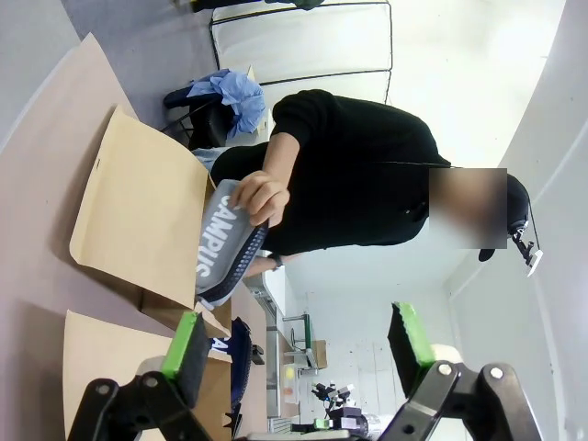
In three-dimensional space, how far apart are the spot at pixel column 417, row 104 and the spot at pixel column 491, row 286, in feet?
6.8 ft

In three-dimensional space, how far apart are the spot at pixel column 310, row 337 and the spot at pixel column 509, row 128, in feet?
9.2 ft

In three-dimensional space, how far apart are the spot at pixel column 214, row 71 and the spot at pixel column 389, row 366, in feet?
11.6 ft

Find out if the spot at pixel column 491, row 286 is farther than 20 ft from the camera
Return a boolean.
false

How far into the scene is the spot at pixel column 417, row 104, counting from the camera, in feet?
9.3 ft

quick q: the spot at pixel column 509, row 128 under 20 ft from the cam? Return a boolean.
true

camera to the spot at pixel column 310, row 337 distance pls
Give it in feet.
7.2 ft

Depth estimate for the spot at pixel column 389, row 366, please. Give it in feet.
10.9 ft

